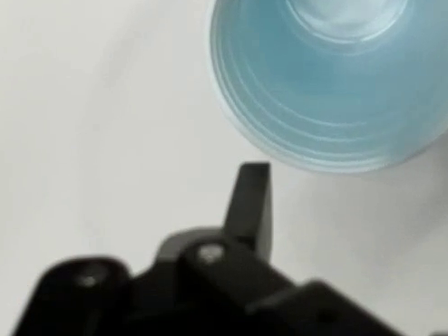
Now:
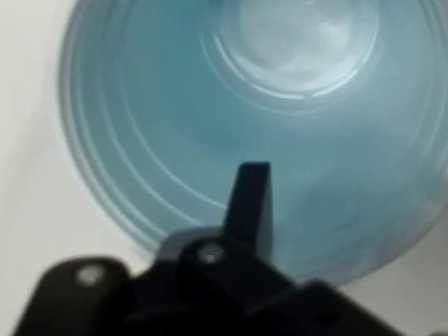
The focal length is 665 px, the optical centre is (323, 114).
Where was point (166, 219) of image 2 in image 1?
[273, 128]
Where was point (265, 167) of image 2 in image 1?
on the gripper
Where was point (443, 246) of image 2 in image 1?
out of view
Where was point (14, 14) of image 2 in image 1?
out of view
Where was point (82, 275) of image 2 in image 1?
on the gripper
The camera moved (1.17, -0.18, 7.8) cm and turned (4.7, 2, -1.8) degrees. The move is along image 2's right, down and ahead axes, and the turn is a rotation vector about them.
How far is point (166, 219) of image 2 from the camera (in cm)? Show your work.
In image 1: (273, 128)
Lens distortion: small
With the camera's turn undone = (273, 128) rotated by (-4.7, -2, 1.8) degrees = (248, 181)
Shift in x = 248 - 166 = 82 px
Pixels from centre = 248 - 323 = -75 px
Depth = (focal length · move right - pixels from centre · move ahead) / shift = (665 · 1.17 - (-75) · 7.8) / 82 = (778.05 - (-585)) / 82 = 1363.05 / 82 = 16.6 cm
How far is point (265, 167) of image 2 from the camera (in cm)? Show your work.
In image 1: it moves with the camera, so can't triangulate
Depth ≈ 15.1 cm
